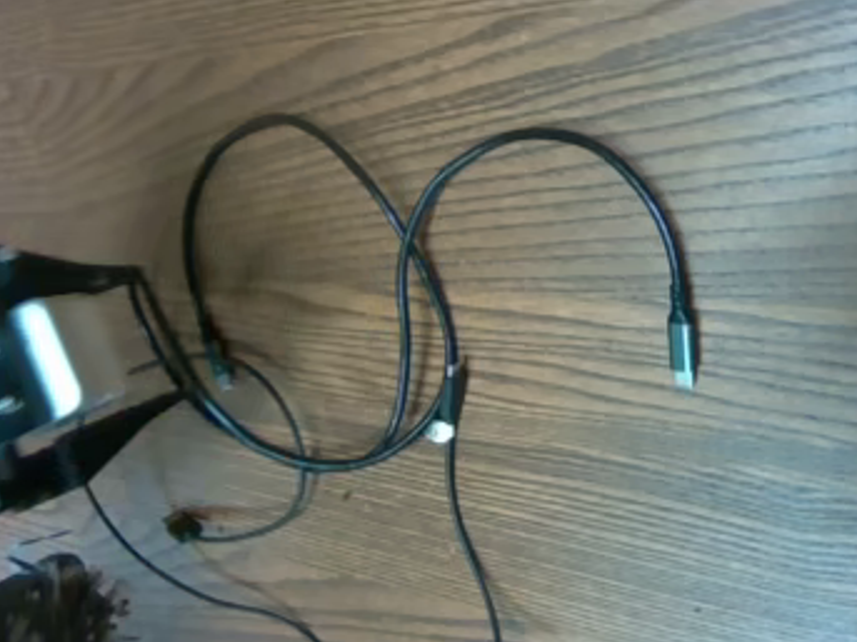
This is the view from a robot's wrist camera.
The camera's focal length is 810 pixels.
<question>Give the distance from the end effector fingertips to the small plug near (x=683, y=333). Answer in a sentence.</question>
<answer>The gap between the jaw tips and the small plug near (x=683, y=333) is about 24.3 centimetres.</answer>
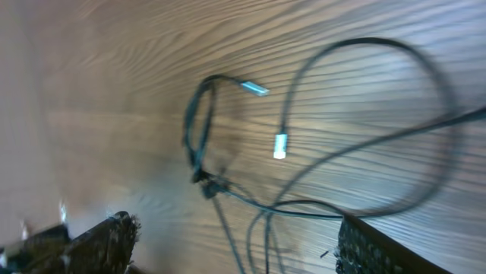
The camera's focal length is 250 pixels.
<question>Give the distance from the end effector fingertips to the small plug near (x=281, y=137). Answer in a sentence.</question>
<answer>The gap between the jaw tips and the small plug near (x=281, y=137) is about 19.7 centimetres.</answer>
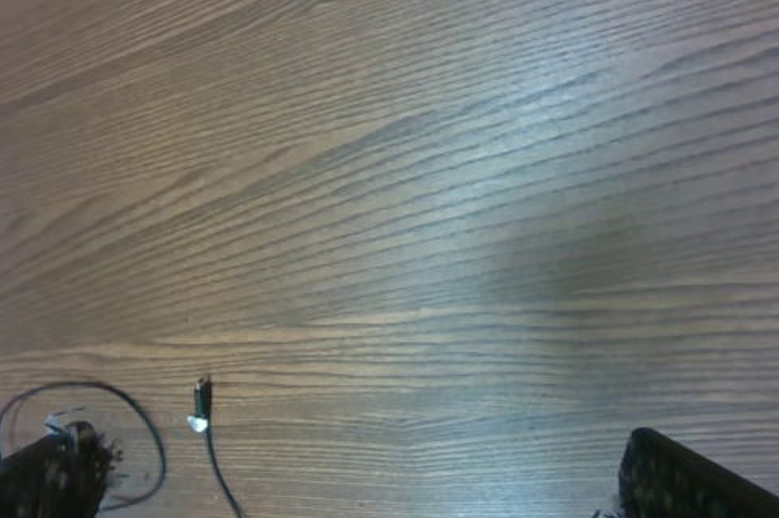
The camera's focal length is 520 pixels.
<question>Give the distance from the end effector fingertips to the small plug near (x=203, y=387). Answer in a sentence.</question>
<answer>The gap between the jaw tips and the small plug near (x=203, y=387) is about 33.3 centimetres.</answer>
